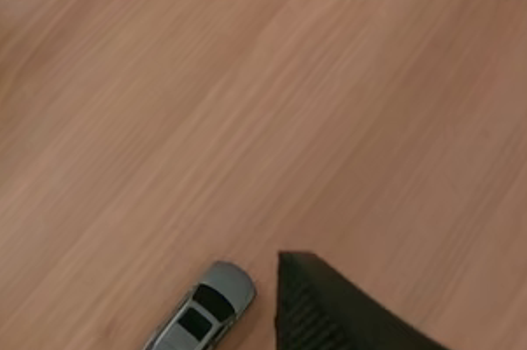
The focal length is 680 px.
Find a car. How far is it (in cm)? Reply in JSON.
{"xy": [214, 305], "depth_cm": 31.5}
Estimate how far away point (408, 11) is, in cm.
42.1
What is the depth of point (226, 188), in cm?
36.5
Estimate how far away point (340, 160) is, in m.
0.369
